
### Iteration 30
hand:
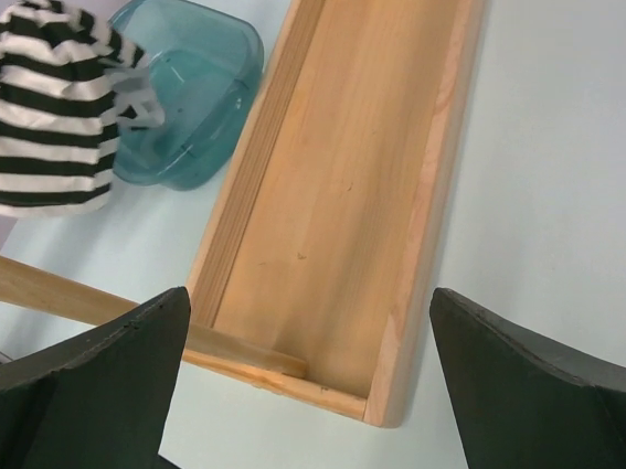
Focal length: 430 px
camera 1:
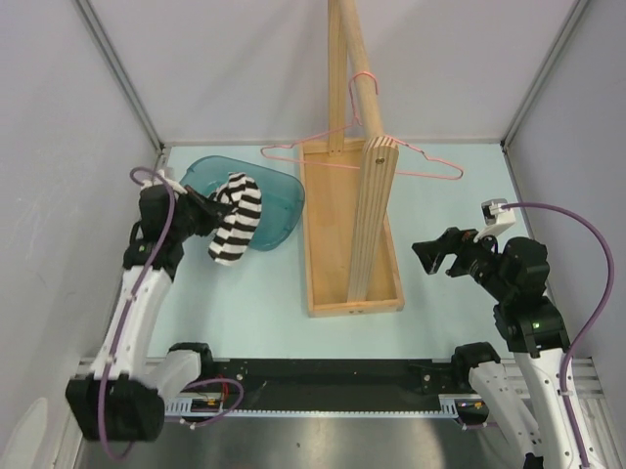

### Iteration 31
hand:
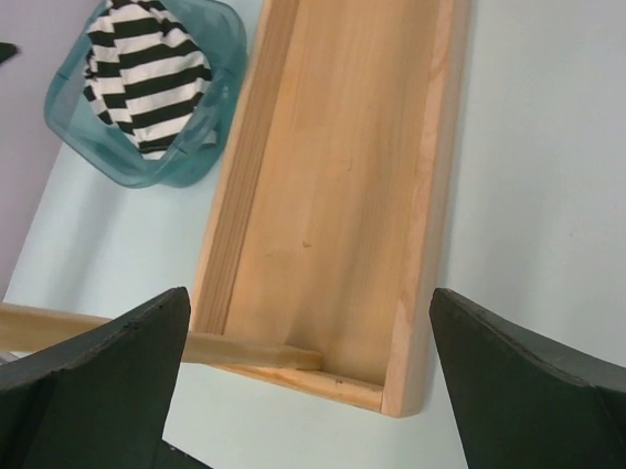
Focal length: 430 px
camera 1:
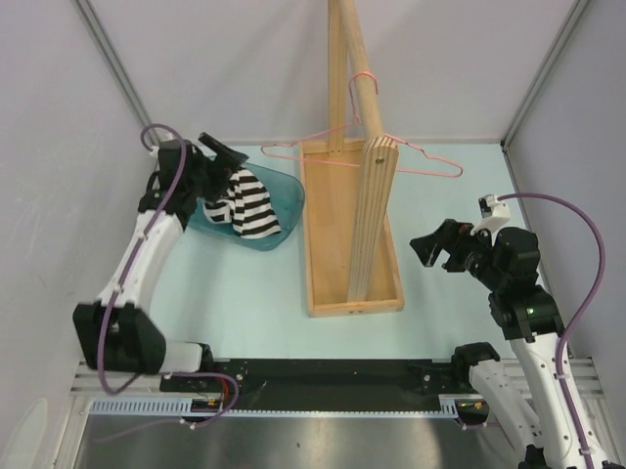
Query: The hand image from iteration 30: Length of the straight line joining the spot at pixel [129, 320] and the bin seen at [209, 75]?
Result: 0.625 metres
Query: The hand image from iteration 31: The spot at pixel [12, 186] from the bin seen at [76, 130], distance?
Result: 0.244 metres
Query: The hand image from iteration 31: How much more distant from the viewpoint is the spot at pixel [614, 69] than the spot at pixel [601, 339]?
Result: 0.048 metres
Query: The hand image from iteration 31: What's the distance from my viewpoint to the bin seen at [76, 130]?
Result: 0.653 metres
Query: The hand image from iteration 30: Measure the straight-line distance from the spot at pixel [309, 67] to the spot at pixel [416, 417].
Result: 0.441 metres
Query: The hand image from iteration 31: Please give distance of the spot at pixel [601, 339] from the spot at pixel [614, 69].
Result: 0.221 metres
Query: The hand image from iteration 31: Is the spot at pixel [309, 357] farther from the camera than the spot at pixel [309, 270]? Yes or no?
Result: No
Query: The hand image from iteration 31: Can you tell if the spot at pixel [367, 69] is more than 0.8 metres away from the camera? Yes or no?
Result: No
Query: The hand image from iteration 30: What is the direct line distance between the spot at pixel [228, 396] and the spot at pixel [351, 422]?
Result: 0.136 metres
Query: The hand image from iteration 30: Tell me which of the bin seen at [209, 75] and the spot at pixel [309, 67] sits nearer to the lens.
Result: The spot at pixel [309, 67]
